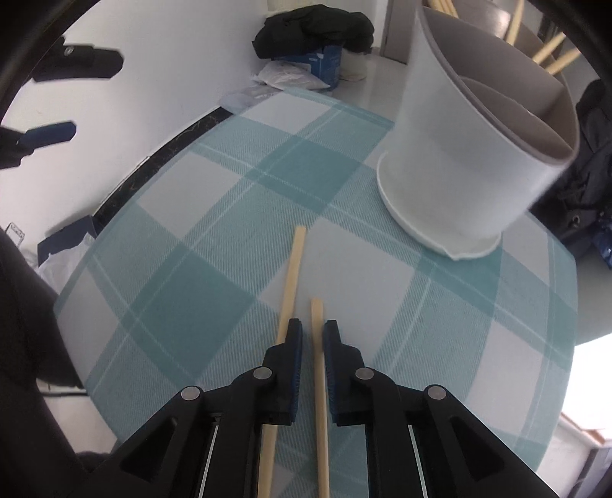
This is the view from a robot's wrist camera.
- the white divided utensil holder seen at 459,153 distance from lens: 8.4 cm
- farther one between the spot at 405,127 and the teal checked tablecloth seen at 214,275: The teal checked tablecloth seen at 214,275
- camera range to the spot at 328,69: 85.9 cm
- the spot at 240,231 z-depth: 15.1 cm
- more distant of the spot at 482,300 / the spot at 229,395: The spot at 482,300
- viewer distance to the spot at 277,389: 7.3 cm
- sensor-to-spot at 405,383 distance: 11.4 cm
